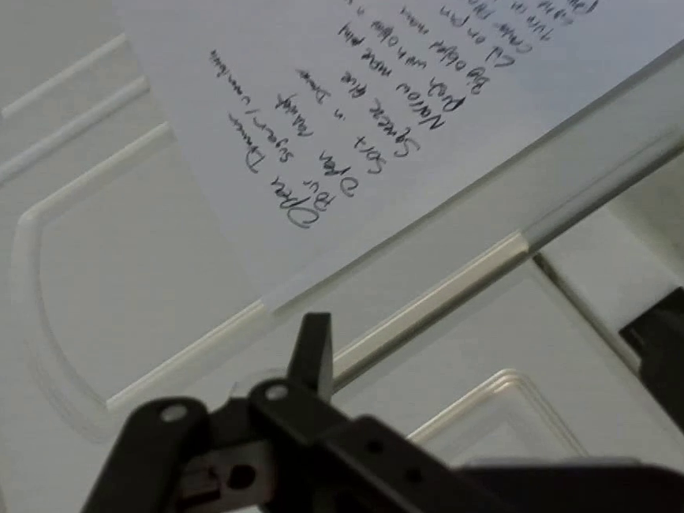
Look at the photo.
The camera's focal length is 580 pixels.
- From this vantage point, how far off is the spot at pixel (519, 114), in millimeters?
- 465 mm
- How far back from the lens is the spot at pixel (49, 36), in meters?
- 0.644 m
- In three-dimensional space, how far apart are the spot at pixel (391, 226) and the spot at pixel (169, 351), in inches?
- 7.9 in
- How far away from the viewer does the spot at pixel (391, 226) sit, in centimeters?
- 45.9 cm
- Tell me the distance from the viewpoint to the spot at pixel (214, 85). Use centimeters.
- 56.1 cm
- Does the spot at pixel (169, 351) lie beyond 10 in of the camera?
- yes
